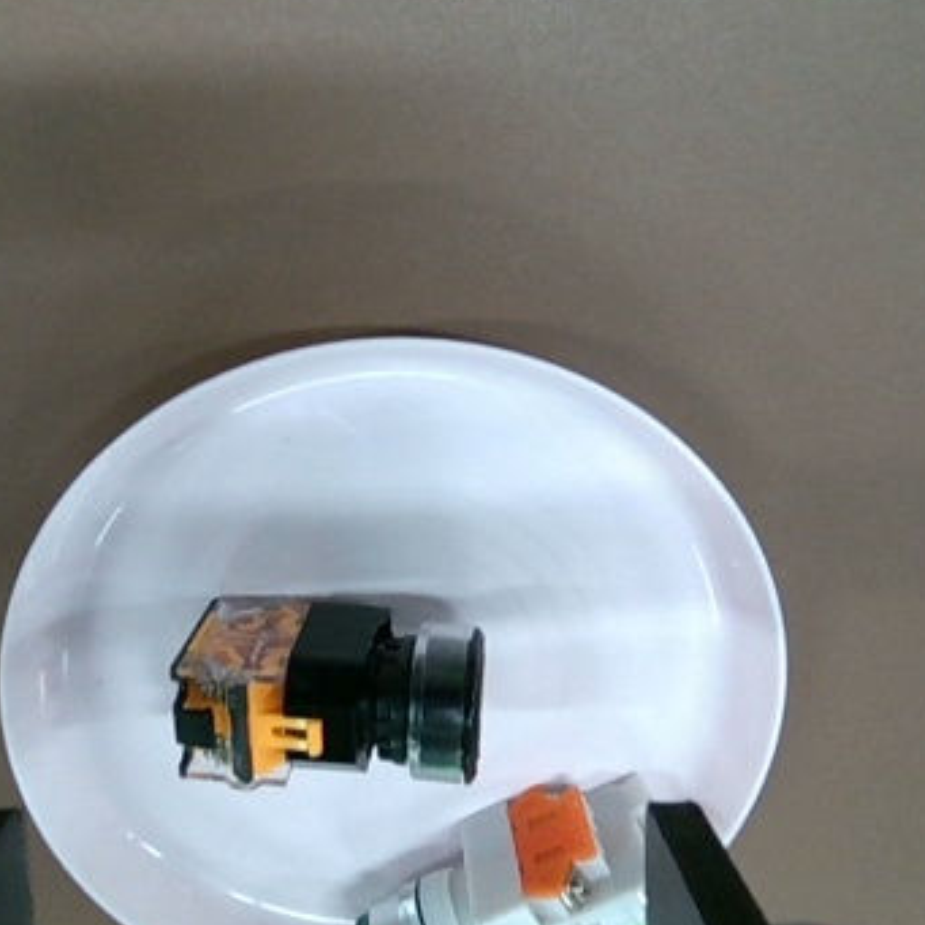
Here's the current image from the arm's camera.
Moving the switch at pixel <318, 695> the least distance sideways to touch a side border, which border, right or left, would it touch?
left
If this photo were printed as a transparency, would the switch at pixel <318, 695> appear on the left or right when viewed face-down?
right
